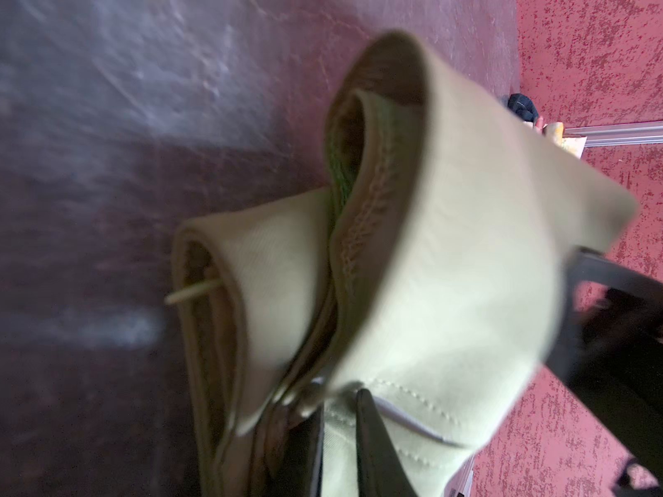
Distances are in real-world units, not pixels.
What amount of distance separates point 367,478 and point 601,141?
877 mm

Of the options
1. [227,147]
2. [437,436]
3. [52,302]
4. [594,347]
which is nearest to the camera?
[52,302]

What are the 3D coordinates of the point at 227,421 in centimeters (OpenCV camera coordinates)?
(-2.4, 3.8, 6.7)

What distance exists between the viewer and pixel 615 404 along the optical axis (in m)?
0.130

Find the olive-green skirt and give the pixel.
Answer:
[439, 259]

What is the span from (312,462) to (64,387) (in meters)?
0.051

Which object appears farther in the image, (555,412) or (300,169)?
(555,412)

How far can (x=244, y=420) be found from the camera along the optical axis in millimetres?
66

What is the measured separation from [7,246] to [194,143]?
0.033m

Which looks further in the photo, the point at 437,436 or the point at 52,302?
the point at 437,436

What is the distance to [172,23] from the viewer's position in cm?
5.4

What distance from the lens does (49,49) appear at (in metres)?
0.042

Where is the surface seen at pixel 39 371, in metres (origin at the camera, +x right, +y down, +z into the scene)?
(-0.047, 0.018, 0.046)

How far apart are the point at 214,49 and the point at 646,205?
2.869ft

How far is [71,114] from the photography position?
4.5 cm

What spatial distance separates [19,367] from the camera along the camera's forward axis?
0.044 m

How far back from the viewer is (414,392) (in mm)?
94

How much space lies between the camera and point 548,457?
0.621 m
